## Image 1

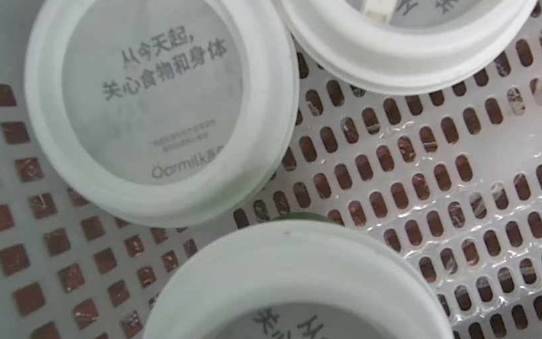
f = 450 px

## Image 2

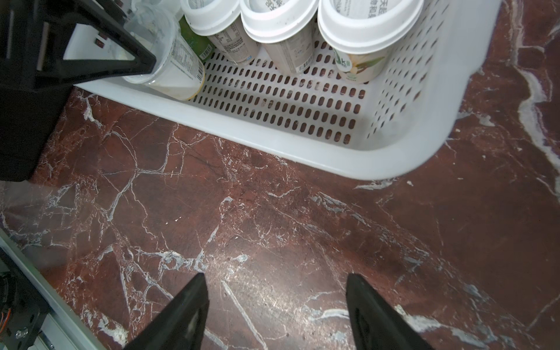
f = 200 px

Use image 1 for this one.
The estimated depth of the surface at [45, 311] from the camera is 12.2 cm.
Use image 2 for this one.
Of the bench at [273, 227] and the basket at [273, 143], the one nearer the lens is the basket.
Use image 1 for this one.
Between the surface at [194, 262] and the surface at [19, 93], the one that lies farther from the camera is the surface at [19, 93].
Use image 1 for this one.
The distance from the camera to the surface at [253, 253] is 9.0 cm.
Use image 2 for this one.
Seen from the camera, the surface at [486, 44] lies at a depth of 9.0 cm.
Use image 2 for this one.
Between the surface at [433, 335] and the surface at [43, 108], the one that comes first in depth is the surface at [433, 335].
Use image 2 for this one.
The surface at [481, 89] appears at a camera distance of 17.8 cm.
